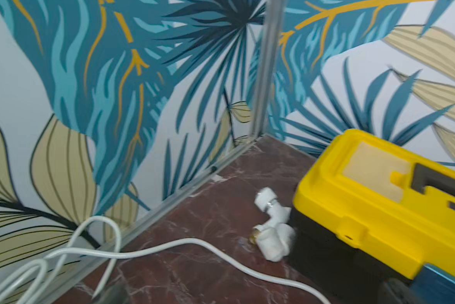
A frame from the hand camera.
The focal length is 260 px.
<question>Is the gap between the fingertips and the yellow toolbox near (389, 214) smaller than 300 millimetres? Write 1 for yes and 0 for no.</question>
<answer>1</answer>
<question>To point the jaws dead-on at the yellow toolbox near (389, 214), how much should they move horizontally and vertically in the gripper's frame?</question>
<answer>right: 142 millimetres, down: 95 millimetres</answer>
